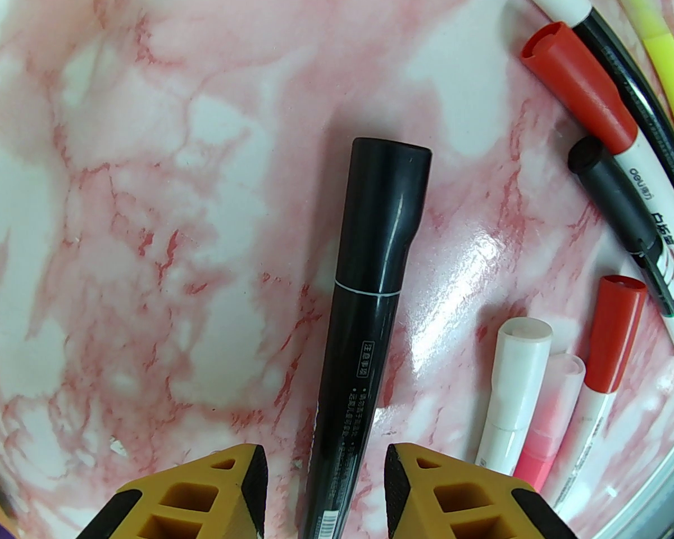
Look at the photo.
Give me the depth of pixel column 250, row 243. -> 8.6 centimetres
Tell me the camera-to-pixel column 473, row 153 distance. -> 8.6 centimetres
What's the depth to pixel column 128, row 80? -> 7.1 centimetres
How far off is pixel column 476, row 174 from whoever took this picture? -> 8.8 centimetres
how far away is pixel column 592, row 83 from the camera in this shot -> 6.9 centimetres
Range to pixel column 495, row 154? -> 8.7 centimetres
